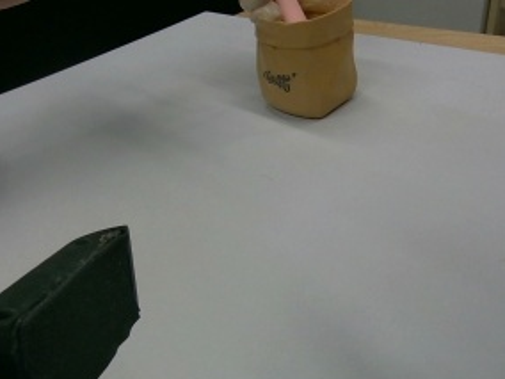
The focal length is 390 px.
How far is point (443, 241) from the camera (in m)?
0.20
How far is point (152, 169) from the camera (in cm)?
30.0
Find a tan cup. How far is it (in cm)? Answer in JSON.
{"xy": [304, 48], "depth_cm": 27.8}
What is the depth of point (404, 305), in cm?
17.5
